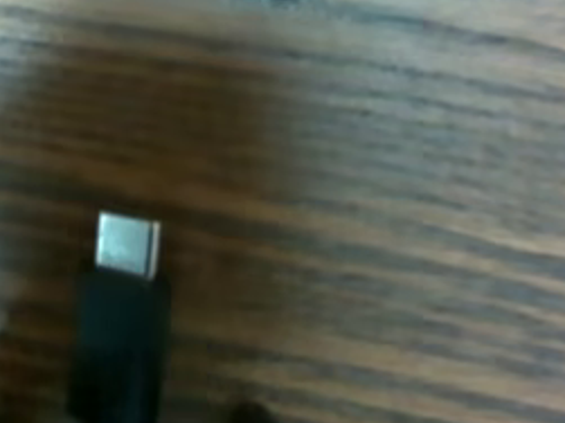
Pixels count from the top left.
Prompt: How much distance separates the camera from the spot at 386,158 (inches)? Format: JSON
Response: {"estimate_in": 3.8}

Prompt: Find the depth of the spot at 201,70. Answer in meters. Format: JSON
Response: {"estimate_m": 0.092}

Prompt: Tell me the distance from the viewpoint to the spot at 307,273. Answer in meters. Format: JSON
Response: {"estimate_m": 0.099}

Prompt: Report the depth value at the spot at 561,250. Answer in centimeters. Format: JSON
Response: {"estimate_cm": 10.3}

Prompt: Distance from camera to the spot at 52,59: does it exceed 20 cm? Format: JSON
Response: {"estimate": false}

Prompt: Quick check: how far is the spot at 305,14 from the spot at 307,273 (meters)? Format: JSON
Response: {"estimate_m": 0.033}

